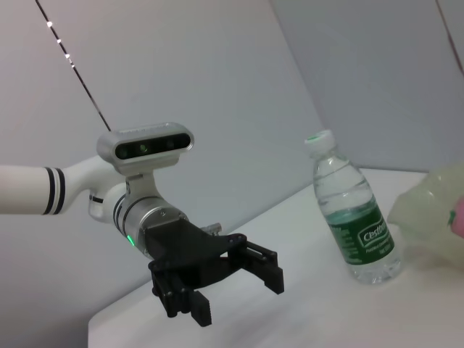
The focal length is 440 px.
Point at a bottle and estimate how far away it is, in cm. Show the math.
Location: (346, 203)
Endpoints: (315, 135), (385, 280)
Size in the image = √((385 − 315)² + (280 − 135)²) = 161 px
True size ≈ 18.0 cm
Distance from the camera = focal length × true size ÷ size in the image = 440 × 18.0 ÷ 161 = 49.2 cm
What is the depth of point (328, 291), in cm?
53.0
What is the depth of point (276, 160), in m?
0.928
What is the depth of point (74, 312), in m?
0.811
